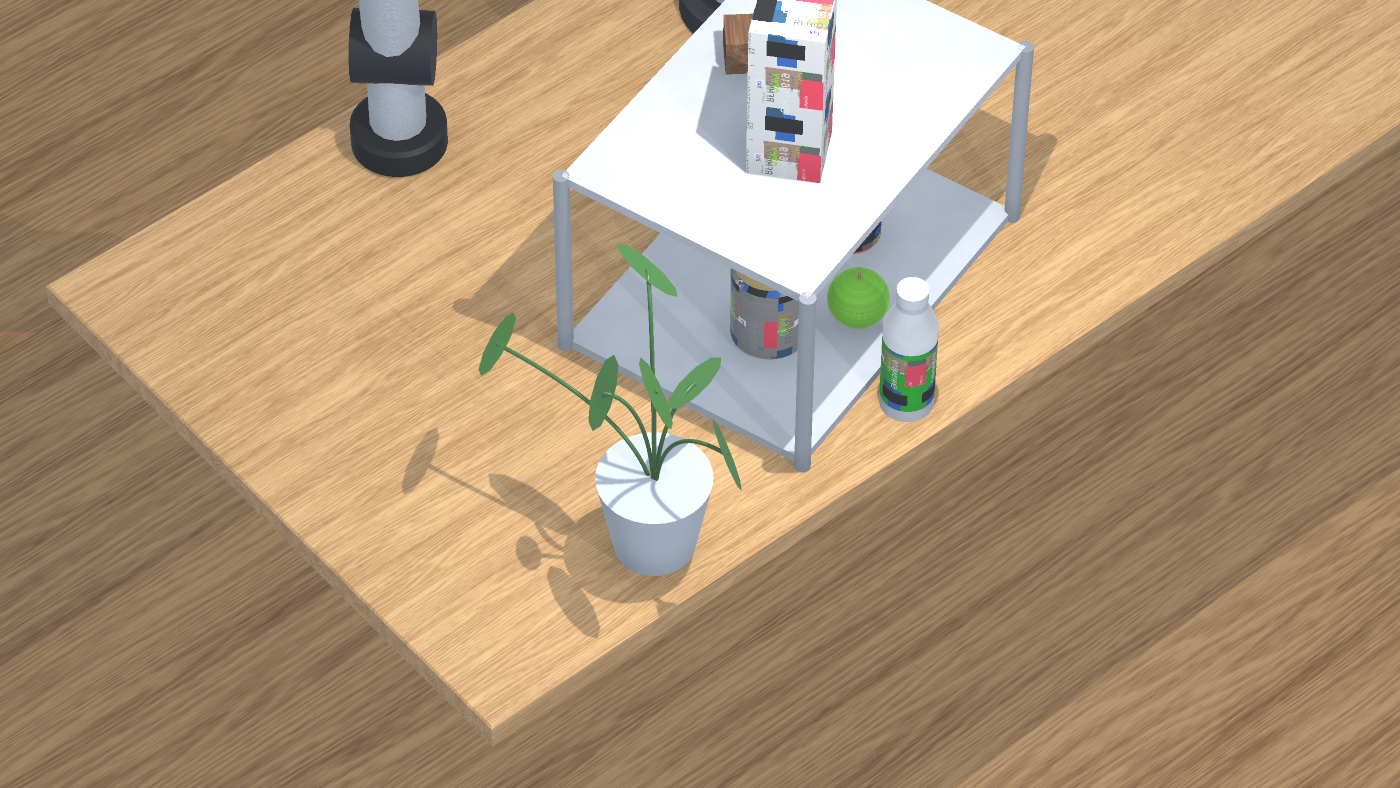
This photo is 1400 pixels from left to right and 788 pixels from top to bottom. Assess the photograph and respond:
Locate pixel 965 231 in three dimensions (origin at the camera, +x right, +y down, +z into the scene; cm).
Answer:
(25.8, -15.8, 451.5)

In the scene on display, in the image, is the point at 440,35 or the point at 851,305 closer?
the point at 851,305

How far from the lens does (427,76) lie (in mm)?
4473

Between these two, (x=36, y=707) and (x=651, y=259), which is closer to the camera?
(x=651, y=259)

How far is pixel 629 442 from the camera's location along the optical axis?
13.736 feet

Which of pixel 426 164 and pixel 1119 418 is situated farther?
pixel 1119 418

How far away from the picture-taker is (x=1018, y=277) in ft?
14.732

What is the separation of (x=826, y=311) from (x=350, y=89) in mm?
1252

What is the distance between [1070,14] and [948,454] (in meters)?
0.653

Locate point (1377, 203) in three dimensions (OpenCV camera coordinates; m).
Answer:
(0.793, -0.223, 5.428)

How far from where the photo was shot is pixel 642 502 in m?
4.184

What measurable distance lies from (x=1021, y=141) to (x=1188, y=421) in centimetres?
84.6

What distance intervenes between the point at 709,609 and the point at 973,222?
0.702 metres

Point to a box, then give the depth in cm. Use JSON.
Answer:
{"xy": [790, 88], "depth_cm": 415.8}

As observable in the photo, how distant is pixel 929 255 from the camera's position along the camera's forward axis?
4.494 metres

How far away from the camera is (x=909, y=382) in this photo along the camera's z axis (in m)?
4.328

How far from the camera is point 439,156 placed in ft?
15.018

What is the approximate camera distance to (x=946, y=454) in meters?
5.180
